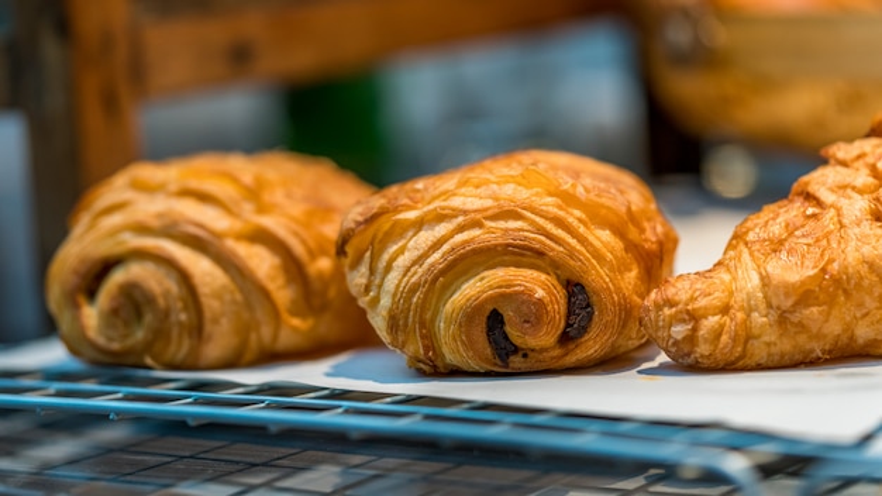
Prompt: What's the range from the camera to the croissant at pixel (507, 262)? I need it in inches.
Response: 20.6 in

